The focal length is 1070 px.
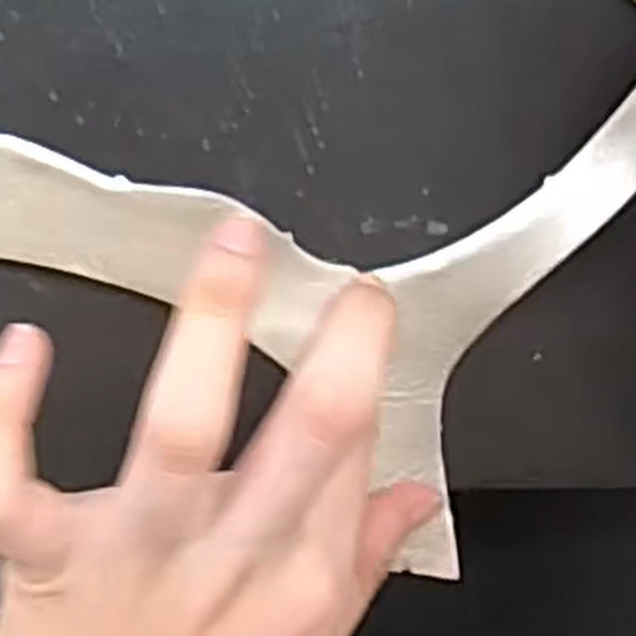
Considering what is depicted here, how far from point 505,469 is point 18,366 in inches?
5.74

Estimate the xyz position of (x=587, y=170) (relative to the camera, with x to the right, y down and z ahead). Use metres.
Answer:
(0.070, -0.039, 0.284)

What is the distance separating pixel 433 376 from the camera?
0.960 feet

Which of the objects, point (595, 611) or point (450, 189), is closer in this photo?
point (450, 189)

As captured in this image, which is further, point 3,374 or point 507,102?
point 507,102

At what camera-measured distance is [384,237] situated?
285 mm

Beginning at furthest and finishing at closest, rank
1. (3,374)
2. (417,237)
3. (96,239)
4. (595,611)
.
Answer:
(595,611) > (417,237) > (96,239) > (3,374)

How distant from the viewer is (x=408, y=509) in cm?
26.7

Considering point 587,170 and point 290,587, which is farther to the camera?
point 587,170

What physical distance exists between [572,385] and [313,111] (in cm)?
10.4

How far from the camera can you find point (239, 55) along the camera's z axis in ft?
0.875

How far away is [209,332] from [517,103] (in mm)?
119

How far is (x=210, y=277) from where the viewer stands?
0.210m

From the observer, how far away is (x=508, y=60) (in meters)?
0.278

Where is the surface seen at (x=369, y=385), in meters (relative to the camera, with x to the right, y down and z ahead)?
(0.010, 0.013, 0.216)

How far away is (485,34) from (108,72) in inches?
3.87

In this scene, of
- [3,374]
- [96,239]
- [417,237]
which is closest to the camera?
[3,374]

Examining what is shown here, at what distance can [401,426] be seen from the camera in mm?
295

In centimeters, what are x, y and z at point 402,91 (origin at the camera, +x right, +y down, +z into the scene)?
(2.2, -5.9, 27.7)

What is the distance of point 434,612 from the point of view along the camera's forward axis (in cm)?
44.8

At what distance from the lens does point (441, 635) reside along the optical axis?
1.467 ft

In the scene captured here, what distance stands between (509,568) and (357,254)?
9.04 inches

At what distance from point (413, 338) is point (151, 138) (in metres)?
0.087
